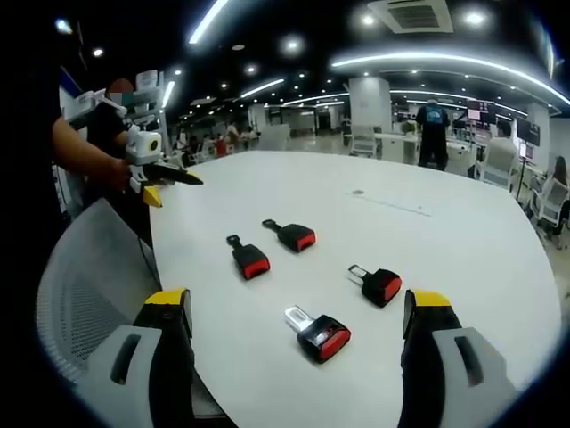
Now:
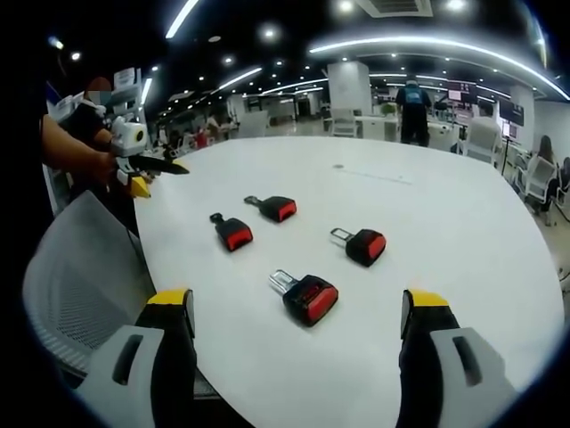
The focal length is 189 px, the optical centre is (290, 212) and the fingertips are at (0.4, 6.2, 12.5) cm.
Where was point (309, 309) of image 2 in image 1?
[321, 349]
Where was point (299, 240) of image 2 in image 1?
[316, 274]
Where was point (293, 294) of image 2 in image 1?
[308, 333]
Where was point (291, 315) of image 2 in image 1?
[304, 351]
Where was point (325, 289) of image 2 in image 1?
[339, 331]
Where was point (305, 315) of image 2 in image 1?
[317, 354]
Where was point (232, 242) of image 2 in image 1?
[248, 271]
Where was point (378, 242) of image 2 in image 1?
[394, 284]
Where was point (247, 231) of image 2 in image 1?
[264, 261]
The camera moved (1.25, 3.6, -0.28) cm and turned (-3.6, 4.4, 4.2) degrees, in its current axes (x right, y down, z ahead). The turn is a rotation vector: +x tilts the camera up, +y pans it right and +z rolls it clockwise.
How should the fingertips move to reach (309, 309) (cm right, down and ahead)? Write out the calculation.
Match in image 1: (321, 349)
Lens distortion: too large to triangulate
Depth by eye ≈ 17.7 cm
Right of the camera ≈ 2.0 cm
Down from the camera ≈ 10.0 cm
Offset = (right, down, depth) − fingertips = (2.0, 10.0, 17.7) − (0.4, 6.2, 12.5) = (1.6, 3.8, 5.2) cm
Between the fingers? no
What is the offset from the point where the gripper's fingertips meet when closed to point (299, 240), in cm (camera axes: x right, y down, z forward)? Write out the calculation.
Match in image 1: (316, 274)
Lens distortion: too large to triangulate
Depth by eye ≈ 32.8 cm
Right of the camera = (x − centre x) × depth ÷ focal length = (299 − 290) × 32.8 ÷ 189 = 1.6 cm
Down from the camera = (y − centre y) × depth ÷ focal length = (240 − 212) × 32.8 ÷ 189 = 4.9 cm
Offset = (right, down, depth) − fingertips = (1.6, 4.9, 32.8) − (0.4, 6.2, 12.5) = (1.2, -1.3, 20.3) cm
Between the fingers? no
